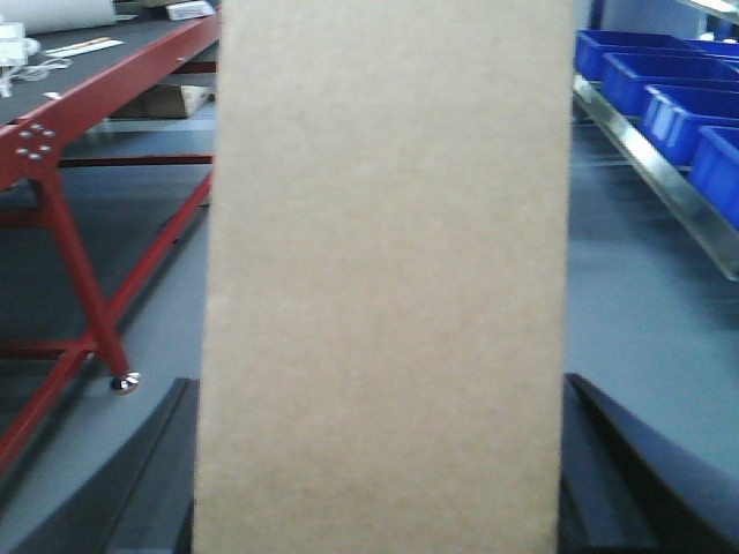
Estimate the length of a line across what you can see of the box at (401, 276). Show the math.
Actual size ≈ 4.7 cm
Edges: (208, 271), (564, 282)
Size in the image = √((564 - 208)² + (282 - 271)²) = 356 px
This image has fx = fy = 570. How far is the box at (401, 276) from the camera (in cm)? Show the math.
Distance = focal length · actual size / size in the image = 570 · 4.7 / 356 = 7.5 cm
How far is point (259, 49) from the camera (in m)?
0.075
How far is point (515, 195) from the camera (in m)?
0.075
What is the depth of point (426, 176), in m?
0.075
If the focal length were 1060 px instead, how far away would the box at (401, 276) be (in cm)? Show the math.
Distance = focal length · actual size / size in the image = 1060 · 4.7 / 356 = 14.0 cm
